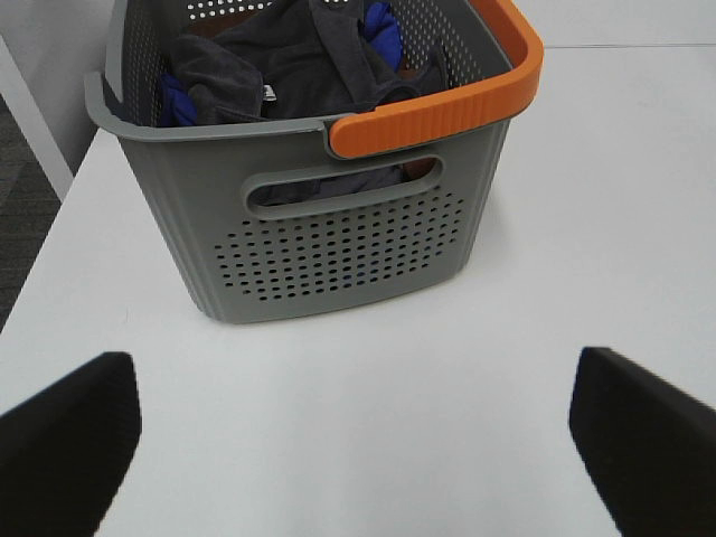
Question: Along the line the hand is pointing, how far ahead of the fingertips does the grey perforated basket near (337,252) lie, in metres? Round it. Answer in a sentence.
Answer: Depth-wise, along the approach, the grey perforated basket near (337,252) lies in front of the fingers by 0.24 metres.

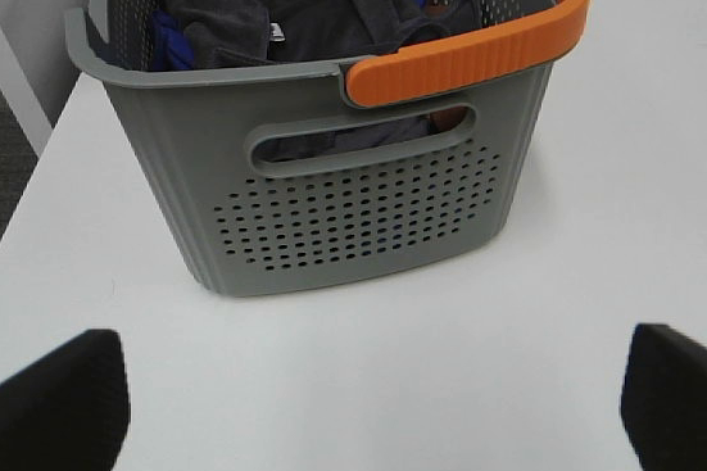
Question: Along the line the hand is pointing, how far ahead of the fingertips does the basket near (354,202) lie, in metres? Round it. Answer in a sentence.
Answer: Depth-wise, along the approach, the basket near (354,202) lies in front of the fingers by 0.24 metres.

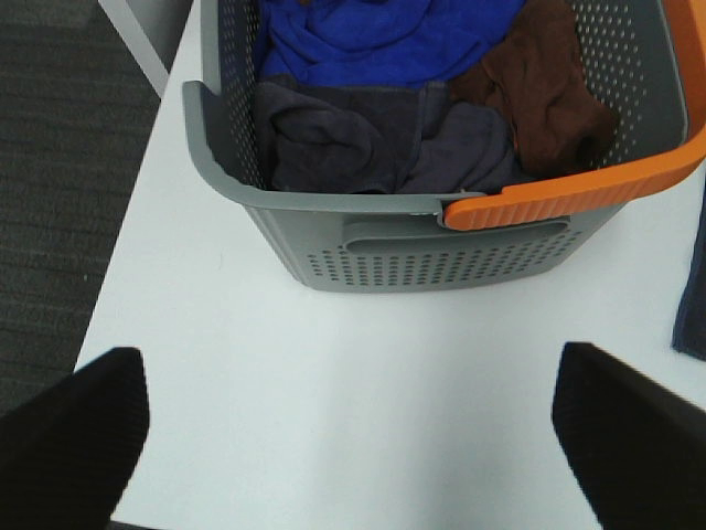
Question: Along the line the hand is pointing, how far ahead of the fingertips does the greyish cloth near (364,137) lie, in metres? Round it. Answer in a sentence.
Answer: Depth-wise, along the approach, the greyish cloth near (364,137) lies in front of the fingers by 0.30 metres.

